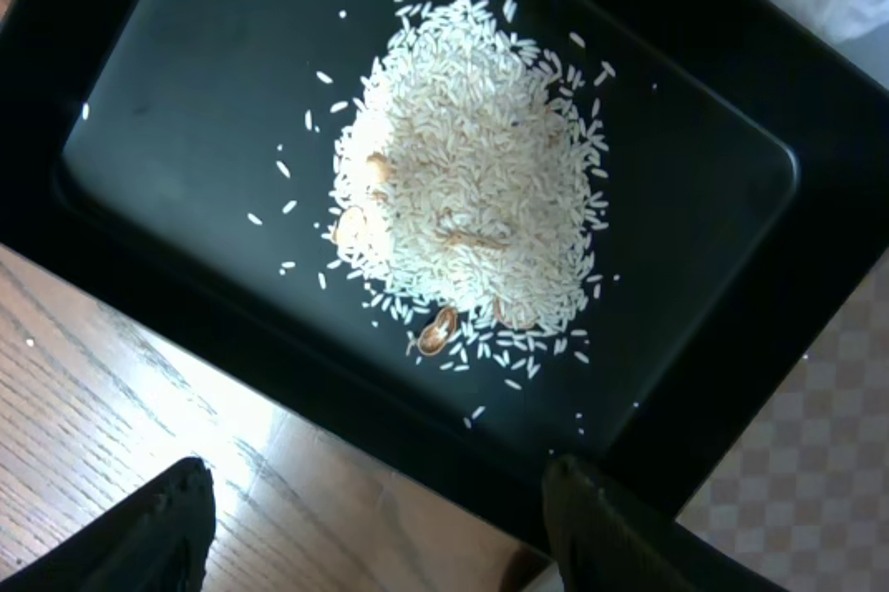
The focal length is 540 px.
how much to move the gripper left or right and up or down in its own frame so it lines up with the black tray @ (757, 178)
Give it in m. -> To center the black tray @ (757, 178) on the tool axis, the gripper moves 0.148 metres right and 0.022 metres up.
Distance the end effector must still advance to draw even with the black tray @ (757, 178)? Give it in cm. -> Close to 13.6 centimetres.
